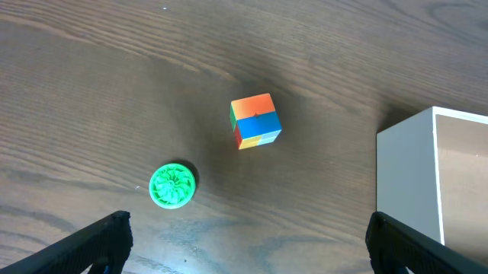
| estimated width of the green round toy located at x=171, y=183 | 51 mm |
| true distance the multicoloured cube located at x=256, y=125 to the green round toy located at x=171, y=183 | 117 mm |
